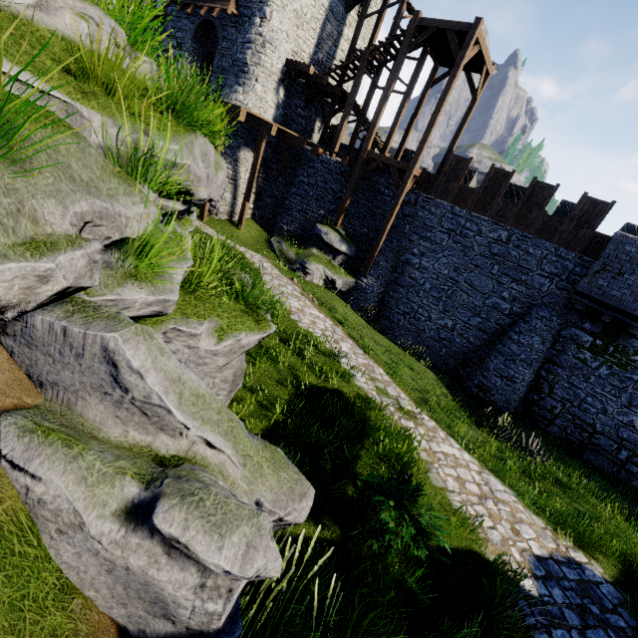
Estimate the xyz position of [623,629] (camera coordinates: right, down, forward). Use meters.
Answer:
(4.93, 5.03, 5.16)

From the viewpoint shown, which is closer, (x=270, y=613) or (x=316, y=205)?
(x=270, y=613)

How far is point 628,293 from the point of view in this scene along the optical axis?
41.4 ft

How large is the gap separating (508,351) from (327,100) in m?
20.5

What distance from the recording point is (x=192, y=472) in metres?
2.31

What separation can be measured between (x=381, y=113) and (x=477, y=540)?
18.1 metres

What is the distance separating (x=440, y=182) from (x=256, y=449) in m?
17.1

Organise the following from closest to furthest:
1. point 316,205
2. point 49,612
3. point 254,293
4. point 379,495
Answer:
point 49,612 < point 379,495 < point 254,293 < point 316,205

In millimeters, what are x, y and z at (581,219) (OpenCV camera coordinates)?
(11059, -4176, 13430)

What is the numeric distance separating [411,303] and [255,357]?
12.5 meters

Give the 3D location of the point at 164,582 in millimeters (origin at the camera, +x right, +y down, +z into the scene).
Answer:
(-967, 1655, 2002)

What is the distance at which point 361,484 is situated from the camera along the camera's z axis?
5602 millimetres

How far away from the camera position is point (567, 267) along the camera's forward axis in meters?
14.0

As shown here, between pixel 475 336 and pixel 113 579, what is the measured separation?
1728 centimetres

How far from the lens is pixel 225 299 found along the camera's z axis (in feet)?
15.9

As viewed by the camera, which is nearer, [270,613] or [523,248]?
[270,613]

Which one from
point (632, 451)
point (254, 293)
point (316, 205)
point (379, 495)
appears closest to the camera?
point (379, 495)

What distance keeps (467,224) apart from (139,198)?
16.3m

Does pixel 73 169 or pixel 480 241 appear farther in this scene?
pixel 480 241

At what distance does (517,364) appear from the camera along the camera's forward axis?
14.5 metres

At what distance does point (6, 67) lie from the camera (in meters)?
2.80

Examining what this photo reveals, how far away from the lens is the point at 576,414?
14.5 metres

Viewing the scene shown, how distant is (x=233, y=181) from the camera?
1878 centimetres
